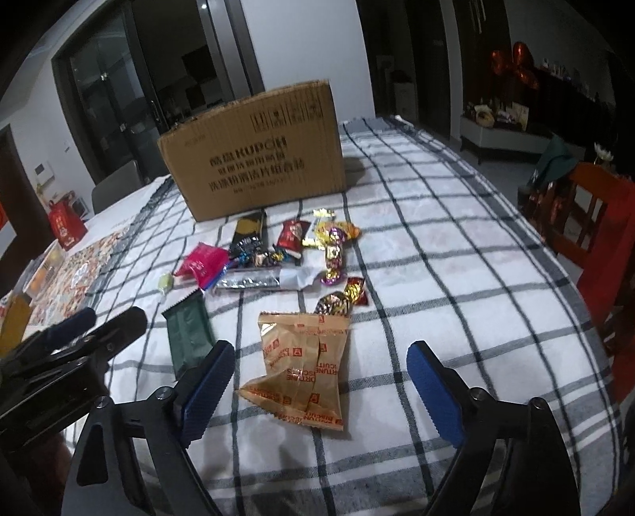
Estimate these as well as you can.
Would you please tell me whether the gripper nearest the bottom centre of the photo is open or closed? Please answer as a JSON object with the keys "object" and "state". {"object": "gripper", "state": "open"}
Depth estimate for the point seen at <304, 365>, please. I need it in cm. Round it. 14
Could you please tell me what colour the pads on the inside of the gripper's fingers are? The pads on the gripper's fingers are dark blue.
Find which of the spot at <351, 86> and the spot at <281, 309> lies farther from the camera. spot at <351, 86>
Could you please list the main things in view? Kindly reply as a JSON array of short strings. ["cardboard box", "checked tablecloth", "tan packet with red print", "dark green packet", "pink wrapped item", "shiny wrapped candies", "clear and silver tube-shaped item", "gripper fingers with blue pads", "chair", "red balloons"]
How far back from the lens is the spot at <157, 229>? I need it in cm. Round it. 39
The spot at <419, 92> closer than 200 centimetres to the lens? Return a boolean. False
